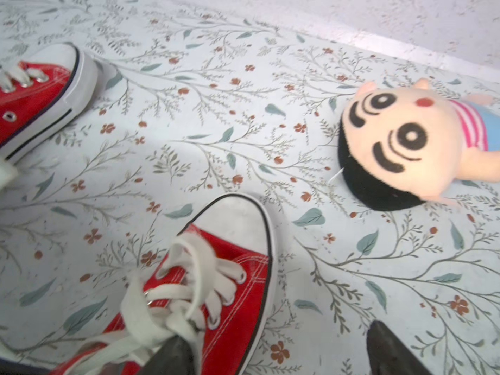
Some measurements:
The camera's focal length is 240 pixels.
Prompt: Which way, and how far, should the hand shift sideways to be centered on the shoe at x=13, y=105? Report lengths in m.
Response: left 0.270 m

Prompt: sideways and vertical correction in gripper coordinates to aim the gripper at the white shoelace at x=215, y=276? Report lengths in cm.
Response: left 4.5 cm; down 2.1 cm

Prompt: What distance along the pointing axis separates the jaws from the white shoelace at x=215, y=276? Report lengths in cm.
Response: 5.3 cm

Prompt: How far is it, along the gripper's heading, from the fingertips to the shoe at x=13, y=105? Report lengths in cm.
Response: 18.4 cm

